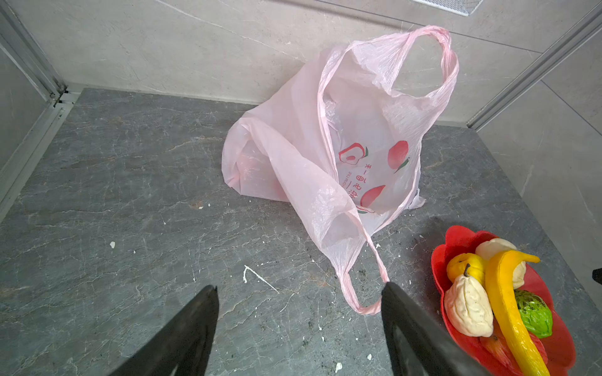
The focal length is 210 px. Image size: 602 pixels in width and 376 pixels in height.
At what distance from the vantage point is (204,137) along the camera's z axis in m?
0.461

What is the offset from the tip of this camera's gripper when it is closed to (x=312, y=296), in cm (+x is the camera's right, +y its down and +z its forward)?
(2.0, 13.1, 25.3)

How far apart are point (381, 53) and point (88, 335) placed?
0.529 metres

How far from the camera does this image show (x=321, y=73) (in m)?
0.324

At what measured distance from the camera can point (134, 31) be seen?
1.353ft

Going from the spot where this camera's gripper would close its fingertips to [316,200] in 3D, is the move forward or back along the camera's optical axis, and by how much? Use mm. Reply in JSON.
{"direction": "forward", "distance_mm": 180}

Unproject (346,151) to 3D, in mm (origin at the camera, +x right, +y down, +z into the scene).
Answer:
(114, -63, 527)

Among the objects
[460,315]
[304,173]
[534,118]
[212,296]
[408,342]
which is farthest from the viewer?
[534,118]

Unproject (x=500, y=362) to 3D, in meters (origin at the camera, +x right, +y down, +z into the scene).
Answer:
(0.314, 0.271, 0.331)

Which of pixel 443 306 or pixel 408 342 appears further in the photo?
pixel 443 306

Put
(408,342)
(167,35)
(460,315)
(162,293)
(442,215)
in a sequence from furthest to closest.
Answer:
1. (442,215)
2. (167,35)
3. (460,315)
4. (162,293)
5. (408,342)

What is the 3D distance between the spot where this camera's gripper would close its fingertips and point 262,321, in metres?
0.273

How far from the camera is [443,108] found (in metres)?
0.340

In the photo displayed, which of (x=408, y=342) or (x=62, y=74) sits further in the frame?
(x=62, y=74)

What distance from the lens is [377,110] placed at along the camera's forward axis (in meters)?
0.436

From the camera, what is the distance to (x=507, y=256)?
357 mm

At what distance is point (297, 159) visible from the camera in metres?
0.287

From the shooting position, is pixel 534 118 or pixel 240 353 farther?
pixel 534 118

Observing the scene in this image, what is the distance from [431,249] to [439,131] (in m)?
0.399

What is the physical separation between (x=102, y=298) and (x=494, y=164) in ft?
3.161

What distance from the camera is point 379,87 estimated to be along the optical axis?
33.0cm

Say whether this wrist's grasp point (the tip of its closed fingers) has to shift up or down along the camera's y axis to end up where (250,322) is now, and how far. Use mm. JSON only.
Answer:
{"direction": "down", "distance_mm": 148}

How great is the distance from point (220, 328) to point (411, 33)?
1.576ft

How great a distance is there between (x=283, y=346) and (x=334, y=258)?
0.145 meters

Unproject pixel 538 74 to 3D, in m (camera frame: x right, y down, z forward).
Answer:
(0.674, -0.274, 0.593)

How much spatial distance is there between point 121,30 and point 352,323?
25.90 inches

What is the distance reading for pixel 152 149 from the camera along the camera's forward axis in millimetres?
418
